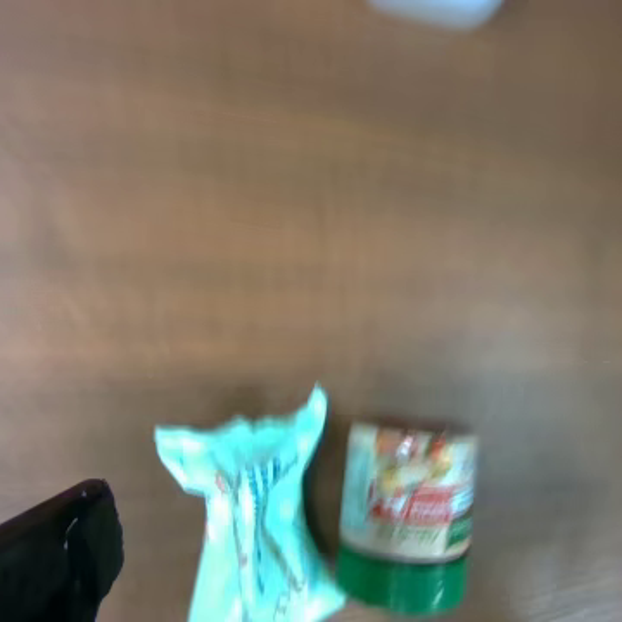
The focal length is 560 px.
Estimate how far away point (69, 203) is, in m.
0.275
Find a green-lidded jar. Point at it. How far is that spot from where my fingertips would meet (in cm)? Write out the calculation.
Where the fingertips would meet: pixel (386, 511), depth ≈ 9.5 cm
Green-lidded jar: pixel (408, 500), depth ≈ 27.1 cm
Forward = object depth − fingertip depth = 27.1 − 9.5 = 17.6 cm
Right of the fingertips ≈ 0.9 cm
Down from the fingertips ≈ 5.7 cm
Straight-line distance = √(forward² + right² + down²) = √(17.6² + 0.9² + 5.7²) = 18.5 cm
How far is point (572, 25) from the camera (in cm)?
43.5
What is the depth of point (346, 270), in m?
0.334
